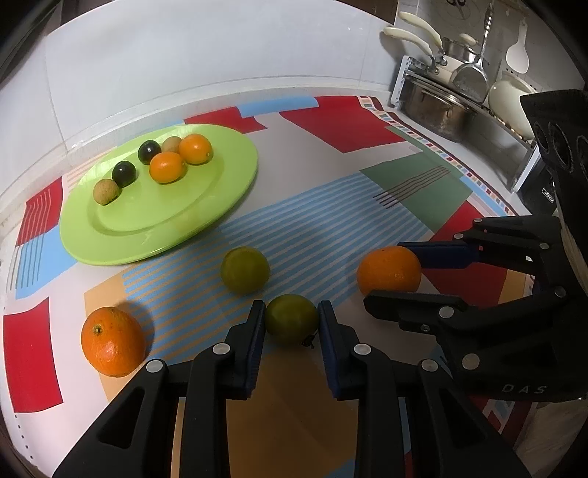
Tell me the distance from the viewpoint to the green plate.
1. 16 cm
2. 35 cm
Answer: 1.
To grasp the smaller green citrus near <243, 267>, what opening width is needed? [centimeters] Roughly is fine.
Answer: 3 cm
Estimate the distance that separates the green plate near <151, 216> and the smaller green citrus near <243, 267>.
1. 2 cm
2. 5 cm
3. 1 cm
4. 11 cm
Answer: 4.
